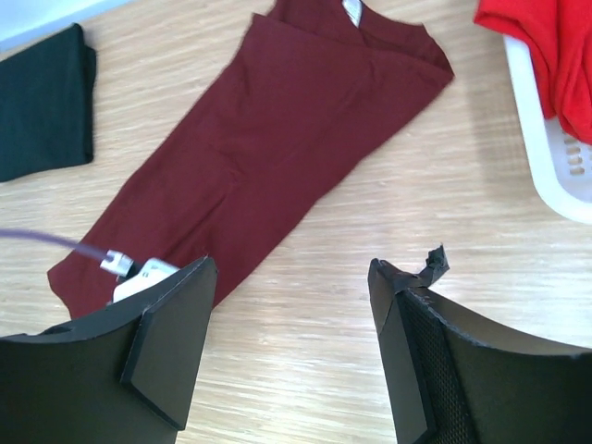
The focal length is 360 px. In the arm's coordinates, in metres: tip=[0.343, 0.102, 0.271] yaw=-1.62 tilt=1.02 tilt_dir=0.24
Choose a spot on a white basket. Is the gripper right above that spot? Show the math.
White basket: pixel (572, 203)
Going straight down, the gripper lands at: (395, 256)
Offset right in the image ≈ 0.133 m
Offset up in the image ≈ 0.040 m
Image right, in the arm's axes = (cos(yaw), sin(yaw)) = (cos(-1.62), sin(-1.62)) = (-0.049, -0.999)
Image up, in the arm's axes = (-sin(yaw), cos(yaw)) = (0.999, -0.049)
Move = offset right × image right + offset up × image up = 0.133 × (-0.049, -0.999) + 0.040 × (0.999, -0.049) = (0.033, -0.135) m
Target = tip + move = (0.343, 0.102) + (0.033, -0.135) = (0.376, -0.033) m
Length of the move = √(0.033² + (-0.135)²) = 0.139 m
Lined up (within 0.02 m)? 0.139 ≥ 0.02, so no
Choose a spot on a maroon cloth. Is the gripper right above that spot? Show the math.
Maroon cloth: pixel (315, 90)
Going straight down, the gripper lands at: (395, 256)
Offset right in the image ≈ -0.088 m
Offset up in the image ≈ 0.193 m
Image right, in the arm's axes = (cos(yaw), sin(yaw)) = (cos(-1.62), sin(-1.62)) = (-0.049, -0.999)
Image up, in the arm's axes = (-sin(yaw), cos(yaw)) = (0.999, -0.049)
Move = offset right × image right + offset up × image up = -0.088 × (-0.049, -0.999) + 0.193 × (0.999, -0.049) = (0.197, 0.078) m
Target = tip + move = (0.343, 0.102) + (0.197, 0.078) = (0.540, 0.180) m
Length of the move = √(0.197² + 0.078²) = 0.212 m
Lined up (within 0.02 m)? 0.212 ≥ 0.02, so no
